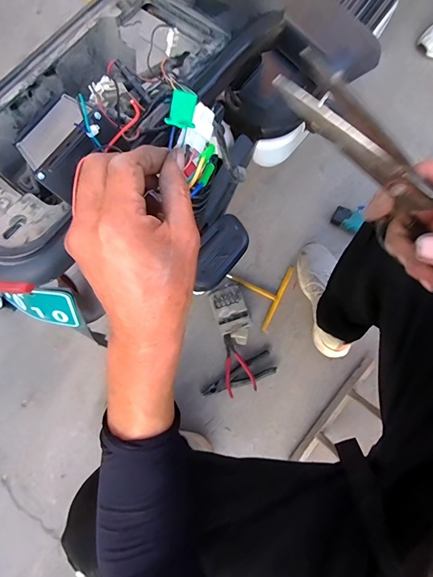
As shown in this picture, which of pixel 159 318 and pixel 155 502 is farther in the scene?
pixel 155 502

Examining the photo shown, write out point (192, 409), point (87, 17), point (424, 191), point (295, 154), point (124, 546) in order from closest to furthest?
point (424, 191) < point (124, 546) < point (87, 17) < point (192, 409) < point (295, 154)

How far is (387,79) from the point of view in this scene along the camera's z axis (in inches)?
35.68

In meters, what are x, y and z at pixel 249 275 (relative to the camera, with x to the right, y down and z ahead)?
(0.084, -0.033, 0.885)

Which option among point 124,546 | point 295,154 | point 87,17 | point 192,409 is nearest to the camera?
point 124,546

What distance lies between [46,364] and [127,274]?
787mm

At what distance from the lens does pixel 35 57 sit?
33.8 centimetres

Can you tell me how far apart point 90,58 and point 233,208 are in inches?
21.71

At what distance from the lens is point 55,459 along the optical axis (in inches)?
32.52

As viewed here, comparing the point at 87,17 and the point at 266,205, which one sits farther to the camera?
the point at 266,205

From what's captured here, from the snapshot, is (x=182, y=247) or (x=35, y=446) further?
(x=35, y=446)

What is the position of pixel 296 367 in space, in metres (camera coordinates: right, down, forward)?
(0.194, 0.193, 0.837)

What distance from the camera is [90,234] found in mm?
201

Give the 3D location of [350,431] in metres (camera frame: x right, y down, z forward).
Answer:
(0.299, 0.320, 0.767)

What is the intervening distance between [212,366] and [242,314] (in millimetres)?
147

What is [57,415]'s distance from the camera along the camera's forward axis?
0.85 metres

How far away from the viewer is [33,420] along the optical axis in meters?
0.85

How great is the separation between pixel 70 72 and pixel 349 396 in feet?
2.57

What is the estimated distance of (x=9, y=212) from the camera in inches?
11.77

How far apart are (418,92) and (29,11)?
116.2cm

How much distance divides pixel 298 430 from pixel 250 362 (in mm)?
193

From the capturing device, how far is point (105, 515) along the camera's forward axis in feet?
0.83

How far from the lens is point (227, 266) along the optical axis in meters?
0.64
